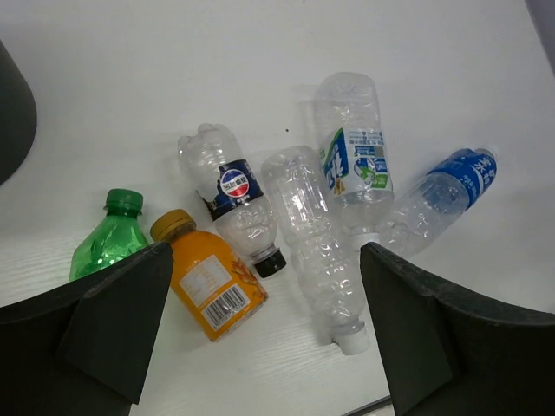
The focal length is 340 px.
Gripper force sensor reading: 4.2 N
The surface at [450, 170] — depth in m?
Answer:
Around 0.404 m.
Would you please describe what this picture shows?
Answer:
Several plastic bottles, including clear, green and orange ones, lie on a white surface in front of two black gripper fingers.
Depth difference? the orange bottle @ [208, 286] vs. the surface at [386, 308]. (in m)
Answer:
Around 0.156 m.
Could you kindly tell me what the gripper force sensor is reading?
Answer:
4.2 N
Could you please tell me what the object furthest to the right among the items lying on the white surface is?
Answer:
A clear bottle with a blue label
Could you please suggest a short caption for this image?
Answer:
Plastic bottles before a robot gripper
